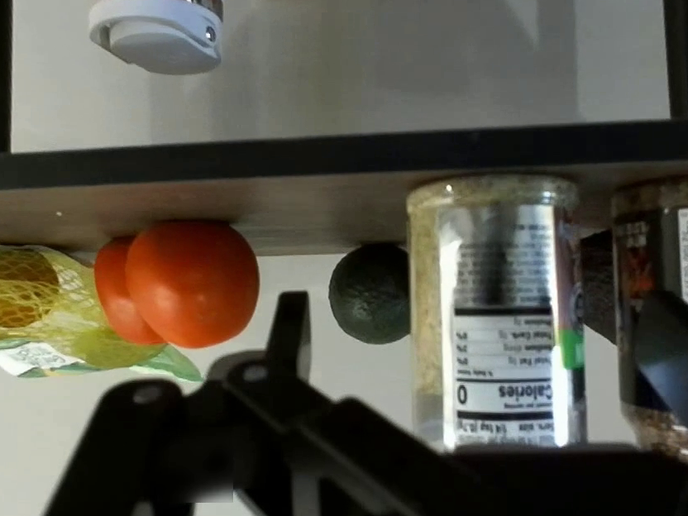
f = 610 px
[request] As seen in the photo, which lies farther from the camera: the spot at pixel <3, 55> or the avocado at <370, 292>?
[reply] spot at pixel <3, 55>
[request] At what distance from the camera does the spot at pixel <305, 8> appear in centimetres? A rough figure will do.
[reply] 61
[request] How much distance separates the camera from the spot at pixel <631, 111> in centimetres? A rough figure will do.
[reply] 56
[request] What depth would a depth sensor at the camera report for the spot at pixel <153, 220> in centimetres? A rough figure will do.
[reply] 27
[request] Please report the distance between the lens and the spot at pixel <150, 367>. (Unit: centimetres) A rough figure will do.
[reply] 46
